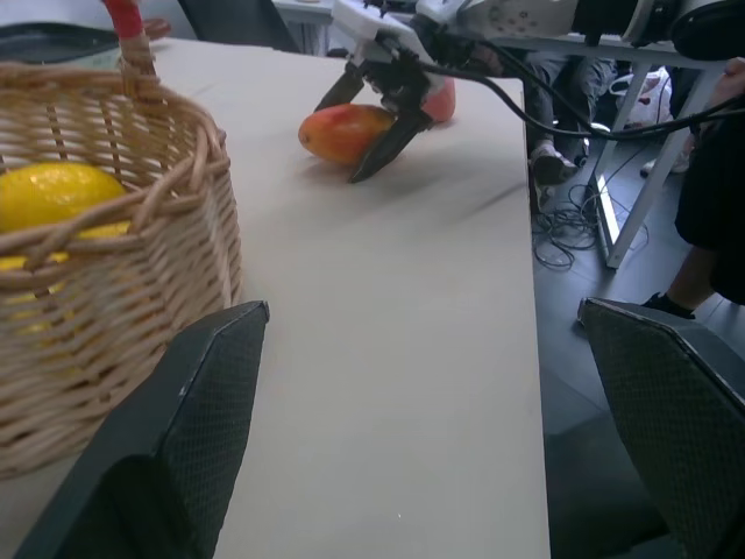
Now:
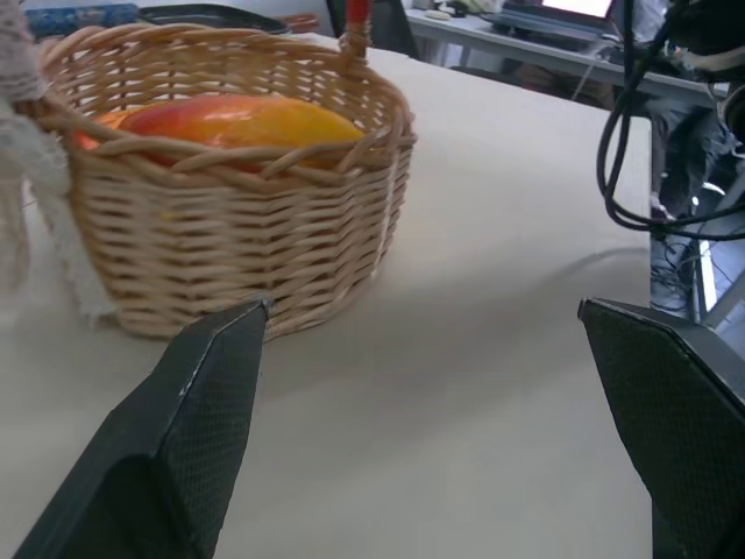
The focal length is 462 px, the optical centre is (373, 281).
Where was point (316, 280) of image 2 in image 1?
[154, 352]
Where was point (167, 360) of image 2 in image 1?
on the gripper
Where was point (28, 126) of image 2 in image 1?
out of view
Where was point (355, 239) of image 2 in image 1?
[188, 293]
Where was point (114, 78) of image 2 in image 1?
out of view
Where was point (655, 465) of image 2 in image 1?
on the gripper
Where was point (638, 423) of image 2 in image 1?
on the gripper
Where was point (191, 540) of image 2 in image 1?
on the gripper
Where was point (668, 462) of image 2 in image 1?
on the gripper
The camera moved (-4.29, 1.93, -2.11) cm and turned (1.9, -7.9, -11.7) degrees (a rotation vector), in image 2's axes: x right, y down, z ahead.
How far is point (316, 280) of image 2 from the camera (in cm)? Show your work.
In image 1: (154, 352)
Lens distortion: small
Without the rotation = (154, 352) rotated by (-1.9, 7.9, 11.7) degrees = (216, 326)
Disparity in x = 216 - 316 = -100 px
Pixels from centre = 216 - 373 = -157 px
Depth = (focal length × move right - pixels from centre × move ahead) / disparity = (462 × (-4.29) - (-157) × (-2.11)) / (-100) = (-1981.98 - 331.27) / (-100) = -2313.25 / (-100) = 23.1 cm
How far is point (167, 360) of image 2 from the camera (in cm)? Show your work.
In image 1: it moves with the camera, so can't triangulate
Estimated depth ≈ 7.0 cm
